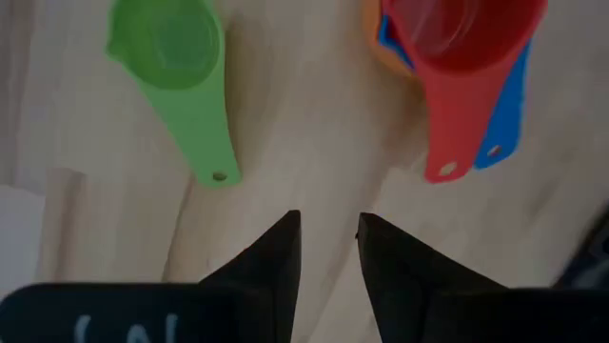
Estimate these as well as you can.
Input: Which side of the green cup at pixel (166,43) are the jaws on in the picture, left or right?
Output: right
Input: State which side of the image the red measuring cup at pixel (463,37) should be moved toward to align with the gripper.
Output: left
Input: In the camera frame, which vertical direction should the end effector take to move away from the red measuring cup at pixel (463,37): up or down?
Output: down
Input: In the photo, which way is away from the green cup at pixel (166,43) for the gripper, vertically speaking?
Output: down
